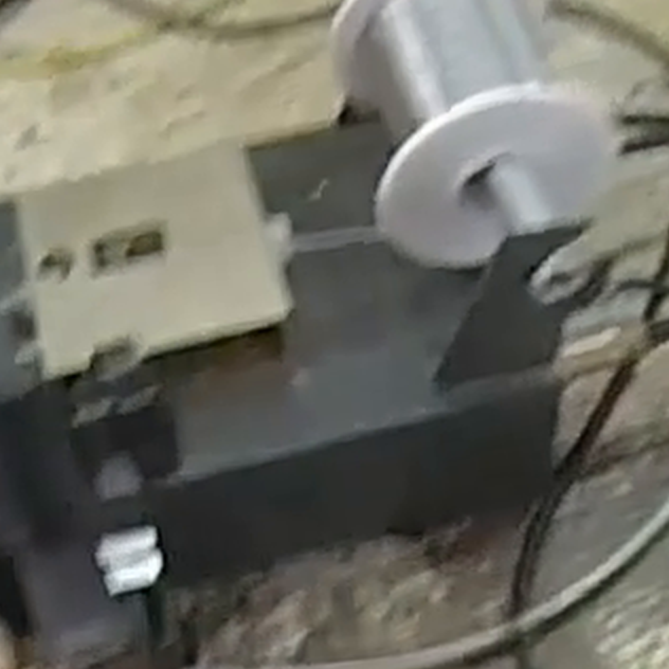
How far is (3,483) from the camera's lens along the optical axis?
0.291 meters

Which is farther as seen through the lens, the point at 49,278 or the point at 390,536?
the point at 390,536

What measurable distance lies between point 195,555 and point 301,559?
0.033m

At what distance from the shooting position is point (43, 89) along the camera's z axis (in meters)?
0.550

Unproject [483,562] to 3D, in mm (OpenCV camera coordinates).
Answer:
(45, 69, 437)

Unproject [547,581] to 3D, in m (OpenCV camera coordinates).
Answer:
(0.064, 0.074, 0.431)

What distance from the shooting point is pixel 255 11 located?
0.559 meters

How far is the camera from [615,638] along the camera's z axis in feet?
1.384

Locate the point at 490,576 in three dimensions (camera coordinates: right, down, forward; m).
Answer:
(0.047, 0.073, 0.434)

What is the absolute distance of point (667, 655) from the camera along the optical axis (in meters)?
0.419

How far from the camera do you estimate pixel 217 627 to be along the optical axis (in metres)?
0.429

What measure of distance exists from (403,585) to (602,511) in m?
0.066

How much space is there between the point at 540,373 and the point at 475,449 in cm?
6.0

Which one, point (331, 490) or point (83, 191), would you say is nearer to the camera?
point (83, 191)

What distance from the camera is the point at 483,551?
0.439m

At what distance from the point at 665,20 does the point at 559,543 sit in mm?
230

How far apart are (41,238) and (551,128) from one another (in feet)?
0.468

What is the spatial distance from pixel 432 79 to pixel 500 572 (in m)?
0.152

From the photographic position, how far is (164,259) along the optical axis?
38.8 centimetres

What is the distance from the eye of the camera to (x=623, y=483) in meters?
0.448
